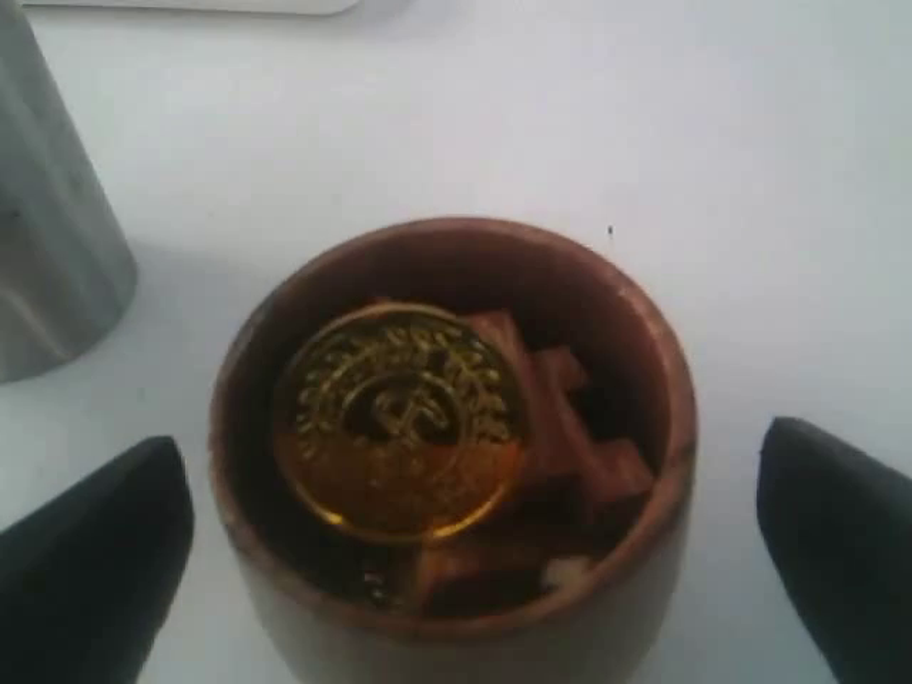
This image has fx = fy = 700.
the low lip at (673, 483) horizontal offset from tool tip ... right: 3 cm
